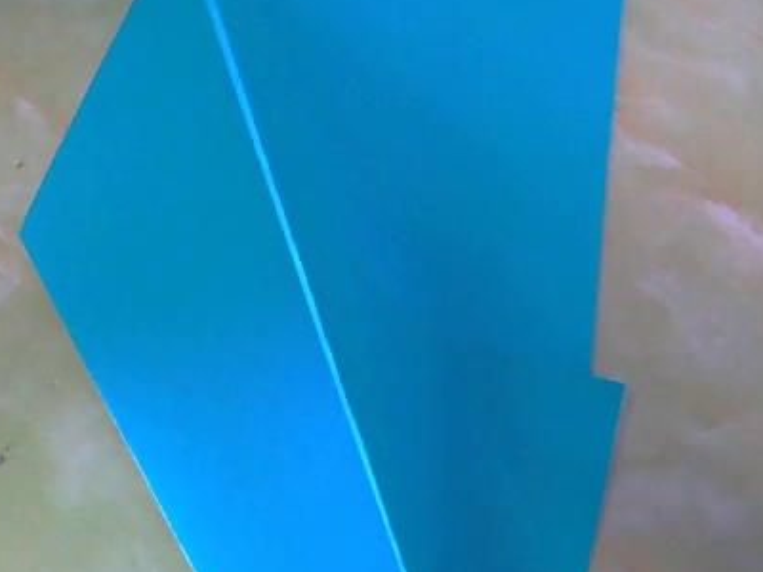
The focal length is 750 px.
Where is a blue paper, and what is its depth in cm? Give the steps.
Position in the image: (315, 224)
Edge pixels: (44, 279), (595, 284)
Size in pixels = √((595 - 44)² + (284 - 279)²) = 551 px
Actual size ≈ 9.4 cm
Depth = focal length × actual size / size in pixels = 750 × 9.4 / 551 = 12.8 cm
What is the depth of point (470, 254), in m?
0.129
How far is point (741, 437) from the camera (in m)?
0.120
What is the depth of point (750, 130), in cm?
14.6
